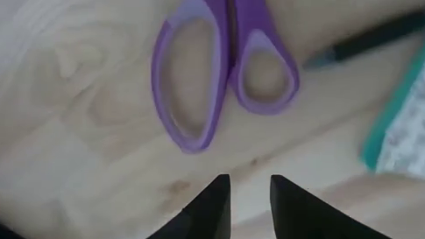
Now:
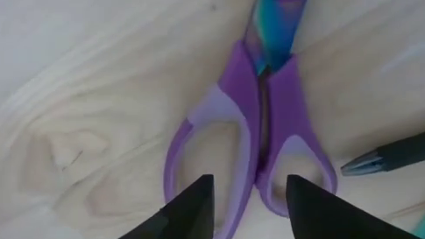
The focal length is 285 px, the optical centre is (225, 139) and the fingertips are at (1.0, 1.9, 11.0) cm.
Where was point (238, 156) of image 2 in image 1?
[212, 57]
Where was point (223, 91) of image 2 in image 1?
out of view
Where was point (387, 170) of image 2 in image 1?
[343, 63]
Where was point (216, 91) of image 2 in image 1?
out of view
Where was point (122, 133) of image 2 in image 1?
[114, 42]
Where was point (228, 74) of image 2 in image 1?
out of view
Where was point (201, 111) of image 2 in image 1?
[179, 9]
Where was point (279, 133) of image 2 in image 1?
[244, 31]
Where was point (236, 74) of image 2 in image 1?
out of view
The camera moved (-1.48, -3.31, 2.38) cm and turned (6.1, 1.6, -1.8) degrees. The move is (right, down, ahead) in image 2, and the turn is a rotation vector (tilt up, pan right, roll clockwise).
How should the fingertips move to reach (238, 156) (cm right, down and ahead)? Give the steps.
Match in image 1: (212, 57)
Lens distortion: small
Corrected for the turn = (212, 57) rotated by (-6.1, -1.6, 1.8) degrees = (206, 88)
Parallax in y = 88 - 156 = -68 px
Pixels from centre = 88 - 139 = -51 px
Depth = (focal length * move down - pixels from centre * move ahead) / parallax = (285 * (-3.31) - (-51) * 2.38) / (-68) = (-943.35 - (-121.38)) / (-68) = -821.97 / (-68) = 12.1 cm
Right of the camera = (x - centre x) * depth / focal length = (238 - 225) * 12.1 / 285 = 0.6 cm
Down from the camera = (y - centre y) * depth / focal length = (156 - 139) * 12.1 / 285 = 0.7 cm
From the fingertips = (right, down, depth) - fingertips = (0.6, 0.7, 12.1) - (1.0, 1.9, 11.0) = (-0.4, -1.2, 1.1) cm
Between the fingers? maybe
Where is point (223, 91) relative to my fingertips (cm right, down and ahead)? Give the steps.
Match in image 1: out of view, so can't triangulate
Estimated depth: about 10.0 cm
Right of the camera = (x - centre x) * depth / focal length = (223 - 225) * 10.0 / 285 = -0.1 cm
Down from the camera = (y - centre y) * depth / focal length = (91 - 139) * 10.0 / 285 = -1.7 cm
From the fingertips = (right, down, depth) - fingertips = (-0.1, -1.7, 10.0) - (1.0, 1.9, 11.0) = (-1.1, -3.6, -1.0) cm
Between the fingers? no
